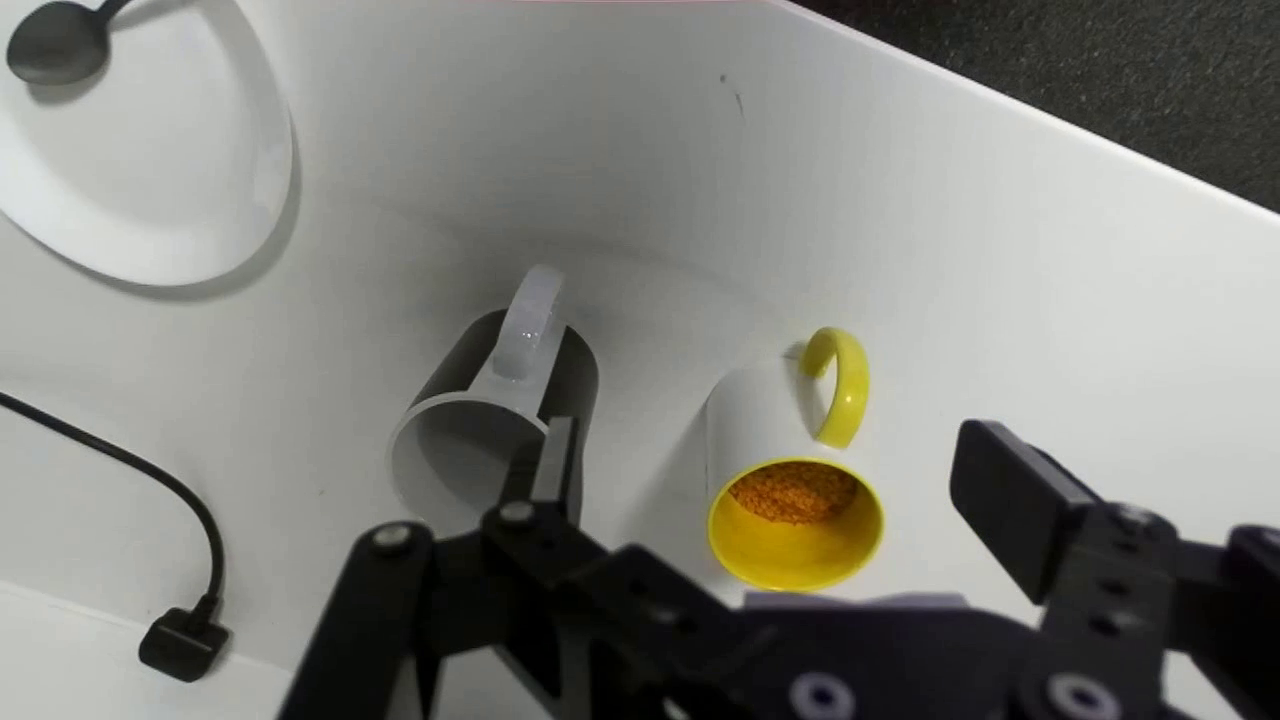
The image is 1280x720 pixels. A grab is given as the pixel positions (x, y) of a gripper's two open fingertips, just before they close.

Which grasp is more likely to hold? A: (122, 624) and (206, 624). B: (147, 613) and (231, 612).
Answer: B

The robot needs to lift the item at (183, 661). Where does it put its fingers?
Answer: [[146, 620], [250, 630]]

